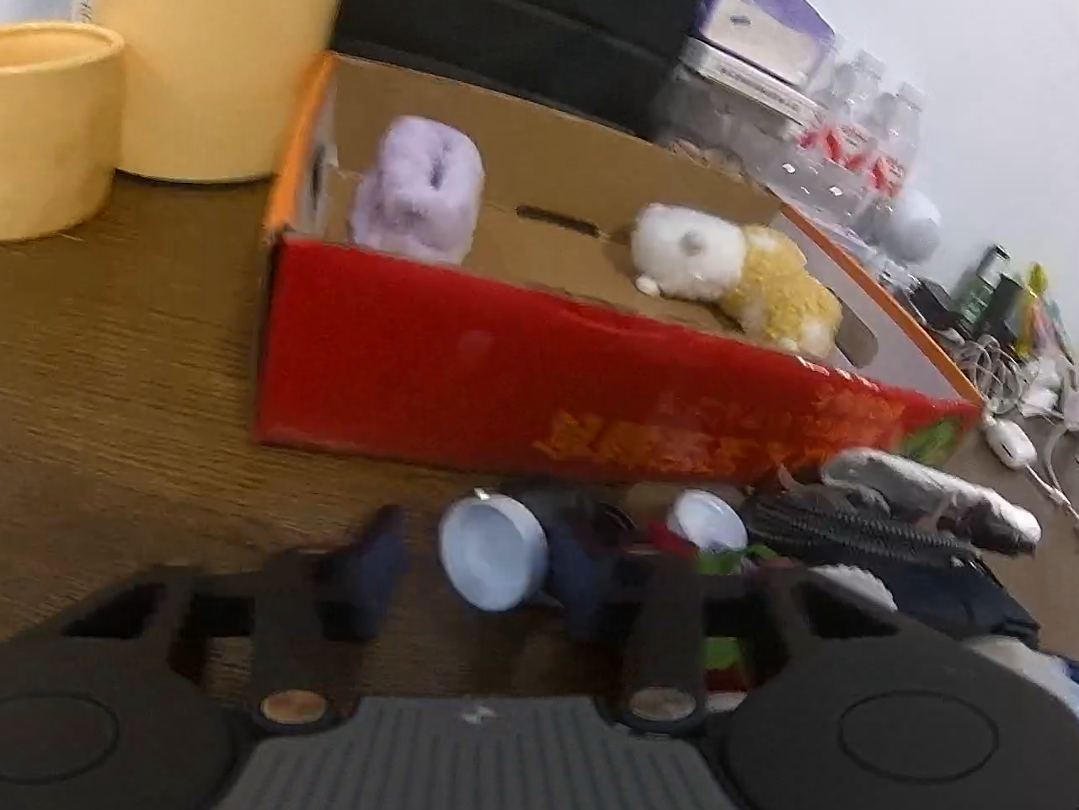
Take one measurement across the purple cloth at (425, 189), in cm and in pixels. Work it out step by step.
Physical size ≈ 5.2 cm
Edges: (364, 175), (479, 203)
Size in the image = √((479 - 364)² + (203 - 175)²) = 118 px
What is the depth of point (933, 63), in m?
0.48
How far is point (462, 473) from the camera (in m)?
0.20
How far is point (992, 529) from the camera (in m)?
0.18
